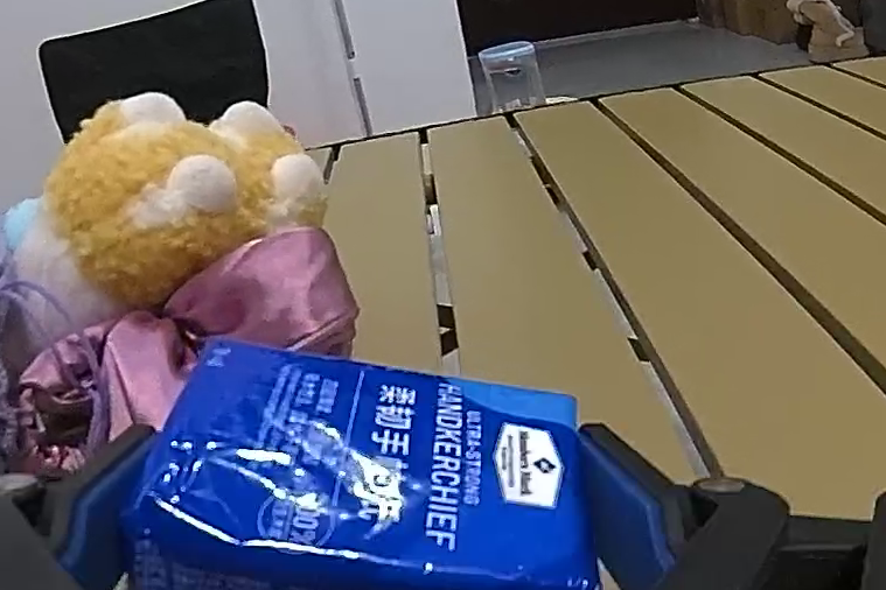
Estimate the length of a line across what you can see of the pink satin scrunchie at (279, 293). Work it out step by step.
Real size ≈ 9.8 cm
Opposite edges: (23, 415), (344, 278)
Size in pixels = √((344 - 23)² + (415 - 278)²) = 349 px
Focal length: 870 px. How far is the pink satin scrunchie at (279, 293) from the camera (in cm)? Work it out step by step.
Distance = focal length · real size / size in pixels = 870 · 9.8 / 349 = 24.4 cm
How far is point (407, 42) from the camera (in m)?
1.744
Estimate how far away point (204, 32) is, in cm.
128.9
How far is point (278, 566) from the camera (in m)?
0.110
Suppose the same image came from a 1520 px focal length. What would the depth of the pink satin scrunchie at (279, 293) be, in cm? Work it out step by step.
Distance = focal length · real size / size in pixels = 1520 · 9.8 / 349 = 42.7 cm
